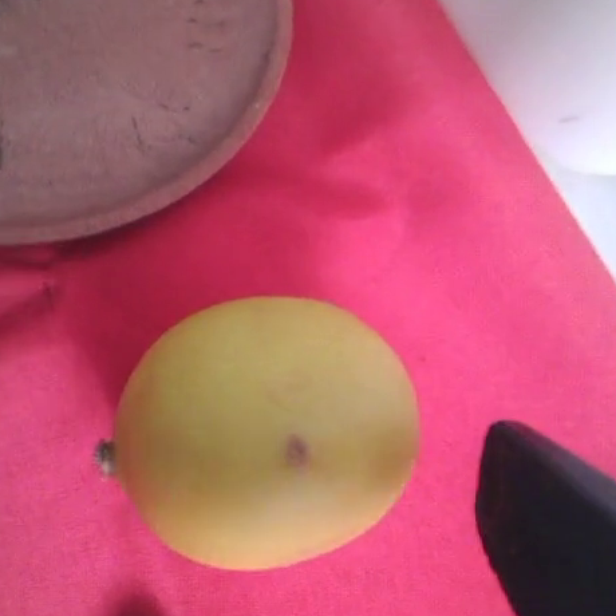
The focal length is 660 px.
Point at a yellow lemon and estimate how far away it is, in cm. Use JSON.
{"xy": [269, 431], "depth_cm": 11.4}
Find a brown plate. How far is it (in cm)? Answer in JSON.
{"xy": [30, 97], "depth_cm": 17.3}
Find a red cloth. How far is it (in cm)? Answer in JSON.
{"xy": [390, 189], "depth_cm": 18.3}
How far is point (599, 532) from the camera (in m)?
0.086
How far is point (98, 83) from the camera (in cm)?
17.8
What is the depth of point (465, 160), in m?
0.186
